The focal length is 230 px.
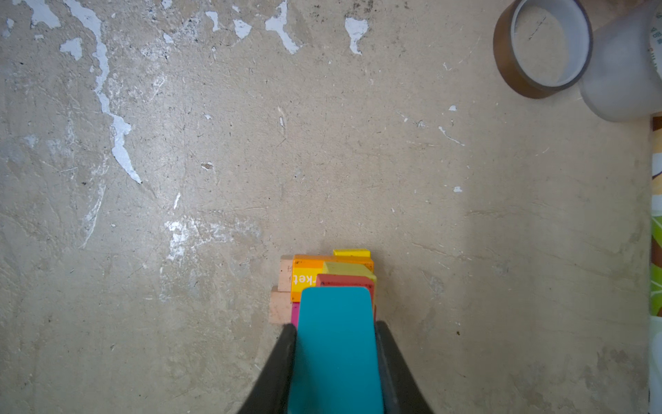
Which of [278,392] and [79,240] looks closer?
[278,392]

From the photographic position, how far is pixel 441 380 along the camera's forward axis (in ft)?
0.72

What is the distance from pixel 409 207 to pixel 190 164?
0.19 m

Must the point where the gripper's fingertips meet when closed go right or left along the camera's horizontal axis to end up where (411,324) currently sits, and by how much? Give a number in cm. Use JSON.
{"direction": "right", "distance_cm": 7.7}

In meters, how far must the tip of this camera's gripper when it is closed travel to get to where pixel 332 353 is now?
0.01

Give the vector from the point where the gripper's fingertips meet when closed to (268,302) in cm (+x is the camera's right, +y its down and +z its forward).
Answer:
(-5.2, 2.8, 10.6)

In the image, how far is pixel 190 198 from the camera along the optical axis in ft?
0.63

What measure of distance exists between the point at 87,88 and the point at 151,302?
6.52 inches

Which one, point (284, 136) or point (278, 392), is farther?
point (284, 136)

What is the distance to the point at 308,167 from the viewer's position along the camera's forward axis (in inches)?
8.00

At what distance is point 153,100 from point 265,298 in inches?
6.98

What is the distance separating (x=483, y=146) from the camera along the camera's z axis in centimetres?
22.4

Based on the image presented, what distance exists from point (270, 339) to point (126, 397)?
120 mm

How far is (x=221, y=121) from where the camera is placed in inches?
7.62

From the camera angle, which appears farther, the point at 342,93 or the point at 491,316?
the point at 491,316

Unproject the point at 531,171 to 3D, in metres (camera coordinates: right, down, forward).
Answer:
(0.200, -0.032, 0.231)

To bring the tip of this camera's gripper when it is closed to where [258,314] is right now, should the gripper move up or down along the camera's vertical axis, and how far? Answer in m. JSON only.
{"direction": "down", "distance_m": 0.037}

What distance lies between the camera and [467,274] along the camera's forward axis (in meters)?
0.22

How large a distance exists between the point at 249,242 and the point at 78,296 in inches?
5.34

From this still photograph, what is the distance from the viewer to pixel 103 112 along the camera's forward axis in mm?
183

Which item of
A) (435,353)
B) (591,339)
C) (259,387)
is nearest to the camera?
(259,387)

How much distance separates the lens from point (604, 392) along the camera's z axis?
0.808 ft

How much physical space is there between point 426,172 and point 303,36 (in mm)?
157

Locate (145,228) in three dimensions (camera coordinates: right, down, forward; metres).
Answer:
(-0.150, 0.017, 0.188)

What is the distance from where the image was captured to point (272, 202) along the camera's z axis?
0.20 metres

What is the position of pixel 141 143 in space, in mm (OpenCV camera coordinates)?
(-152, -47, 186)

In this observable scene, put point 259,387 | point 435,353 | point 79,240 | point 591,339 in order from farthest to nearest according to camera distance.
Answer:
point 591,339
point 435,353
point 79,240
point 259,387
